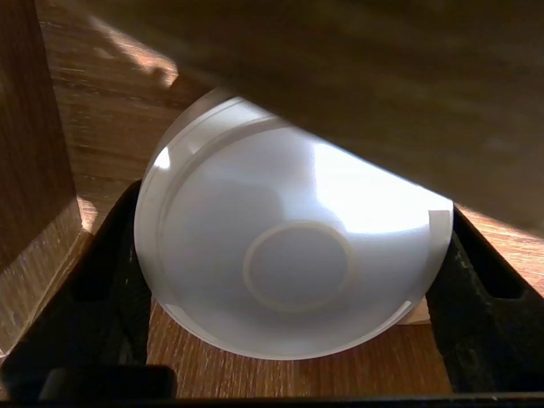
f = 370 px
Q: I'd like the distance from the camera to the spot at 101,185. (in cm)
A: 16.0 centimetres
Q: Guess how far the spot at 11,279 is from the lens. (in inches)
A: 5.0 inches
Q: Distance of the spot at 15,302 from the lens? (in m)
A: 0.130 metres
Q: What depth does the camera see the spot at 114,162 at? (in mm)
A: 152 millimetres
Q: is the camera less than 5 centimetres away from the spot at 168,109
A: no
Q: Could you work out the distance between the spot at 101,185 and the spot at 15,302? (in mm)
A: 57 millimetres
